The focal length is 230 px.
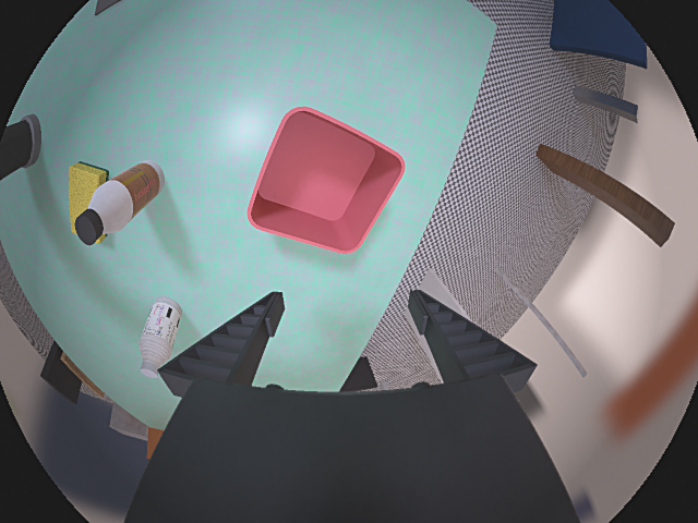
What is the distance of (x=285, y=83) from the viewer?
196 mm

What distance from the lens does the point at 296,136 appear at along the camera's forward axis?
237 mm

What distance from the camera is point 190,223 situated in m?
0.261

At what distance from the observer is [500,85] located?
3.127ft

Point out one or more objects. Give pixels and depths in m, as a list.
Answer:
- bottle (119,201): 0.131 m
- bin (323,182): 0.282 m
- sponge (104,179): 0.164 m

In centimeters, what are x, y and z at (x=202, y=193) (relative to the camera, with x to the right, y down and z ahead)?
(-18.8, -8.8, 24.4)

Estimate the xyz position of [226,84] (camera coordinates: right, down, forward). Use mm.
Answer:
(-137, -198, 176)

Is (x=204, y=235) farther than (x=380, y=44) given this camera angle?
Yes

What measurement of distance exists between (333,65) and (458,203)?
4.909 feet

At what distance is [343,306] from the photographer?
438 millimetres

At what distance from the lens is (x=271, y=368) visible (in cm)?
52.0

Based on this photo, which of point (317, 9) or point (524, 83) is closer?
point (317, 9)

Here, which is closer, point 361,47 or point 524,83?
point 361,47

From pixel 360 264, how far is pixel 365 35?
34.2 centimetres

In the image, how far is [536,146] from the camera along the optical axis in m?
1.294

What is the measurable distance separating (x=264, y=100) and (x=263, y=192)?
0.377 ft

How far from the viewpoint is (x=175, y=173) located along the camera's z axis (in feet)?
0.709

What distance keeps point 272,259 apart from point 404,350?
257.9 centimetres
